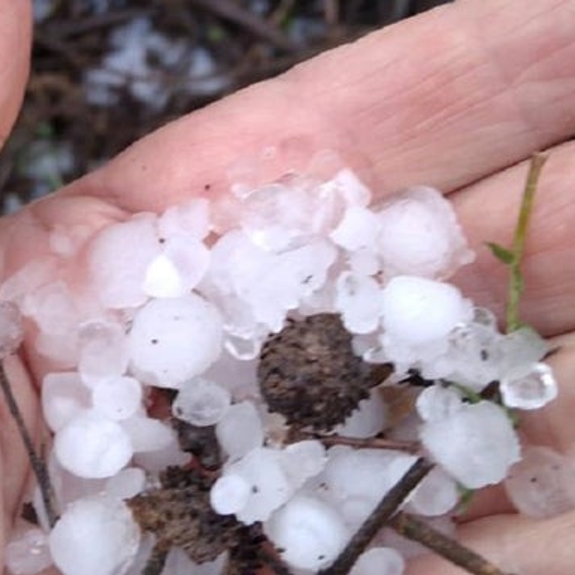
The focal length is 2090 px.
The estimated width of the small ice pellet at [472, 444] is 1.2 centimetres.
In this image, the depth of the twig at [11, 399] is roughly 26.4 centimetres.
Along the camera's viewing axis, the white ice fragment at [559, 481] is 26.4 centimetres out.
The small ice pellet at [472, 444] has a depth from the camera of 25.6 centimetres.
